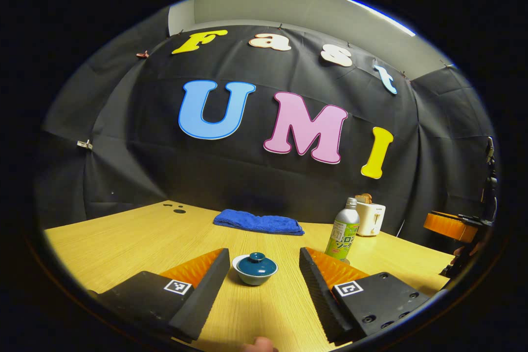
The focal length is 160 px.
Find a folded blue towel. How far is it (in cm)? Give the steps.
Location: (258, 222)
Opposite edges: (215, 216), (302, 228)
Apparent span = √((302 - 215)² + (228 - 216)²) = 88 px
True span ≈ 34.8 cm
Distance = focal length × true span / apparent span = 160 × 34.8 / 88 = 63.3 cm
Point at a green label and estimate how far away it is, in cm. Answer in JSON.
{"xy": [343, 233], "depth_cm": 32.3}
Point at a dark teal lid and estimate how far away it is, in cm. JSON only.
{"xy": [257, 264], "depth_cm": 22.9}
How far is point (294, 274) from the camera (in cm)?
28.6
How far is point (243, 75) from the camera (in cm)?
63.2
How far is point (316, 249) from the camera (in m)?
0.45
